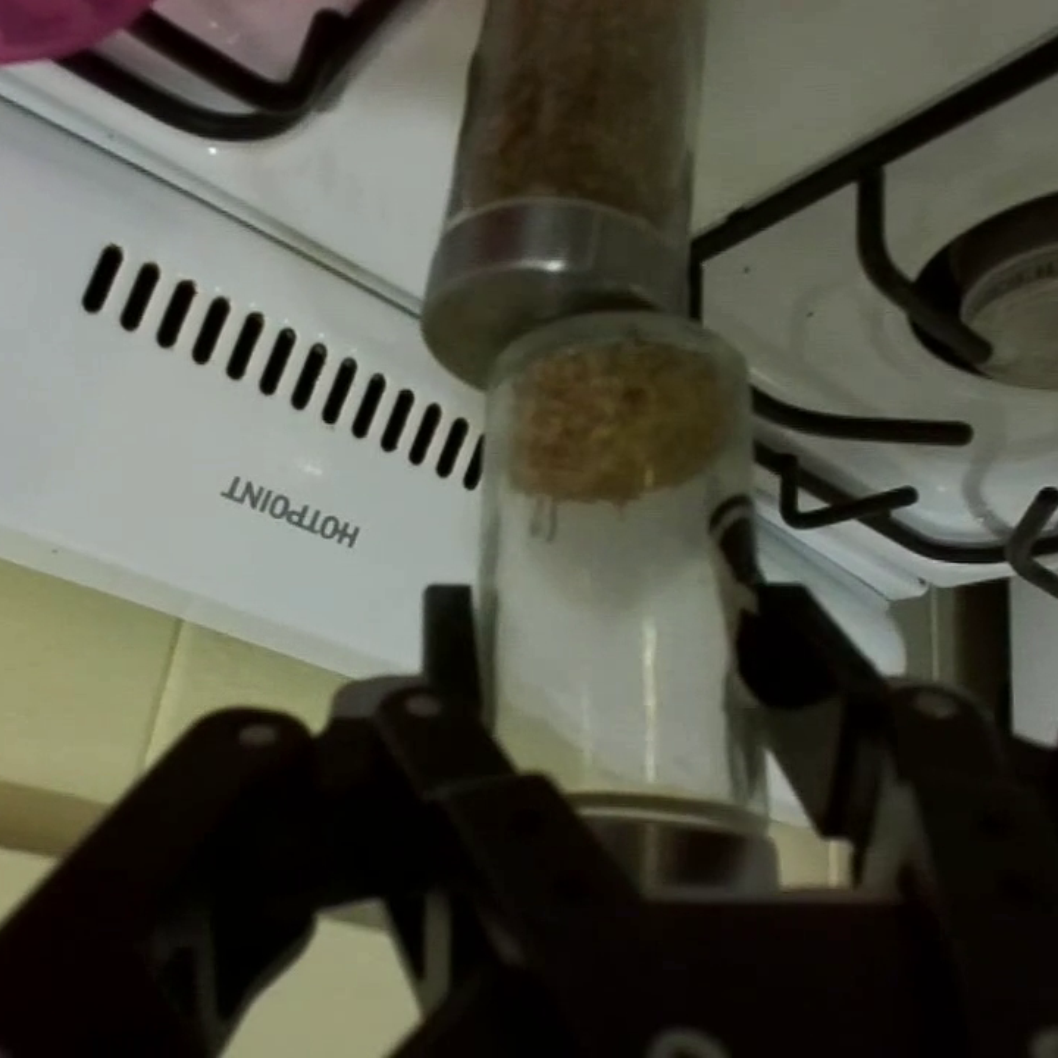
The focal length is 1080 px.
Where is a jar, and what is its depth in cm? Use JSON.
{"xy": [563, 240], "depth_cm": 16.8}
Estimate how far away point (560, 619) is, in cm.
15.4
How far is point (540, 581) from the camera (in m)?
0.16
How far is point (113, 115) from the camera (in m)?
0.27
